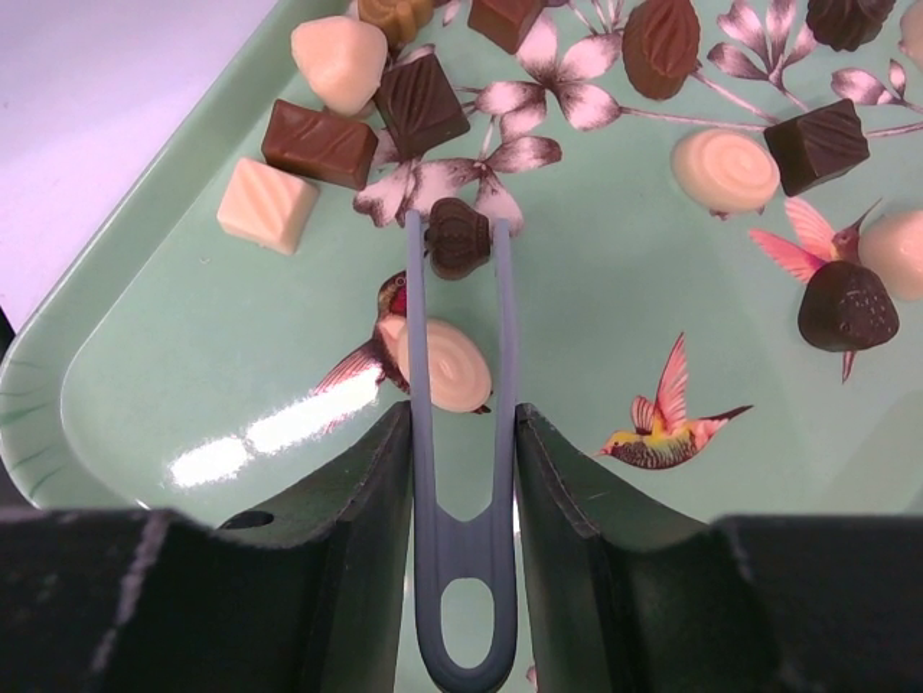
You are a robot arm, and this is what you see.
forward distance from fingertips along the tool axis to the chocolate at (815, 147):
9.7 centimetres
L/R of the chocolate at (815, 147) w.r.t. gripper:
Right
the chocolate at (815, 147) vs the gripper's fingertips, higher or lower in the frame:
Higher
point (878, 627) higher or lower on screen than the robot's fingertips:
Lower
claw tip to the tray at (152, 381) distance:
12.2 centimetres
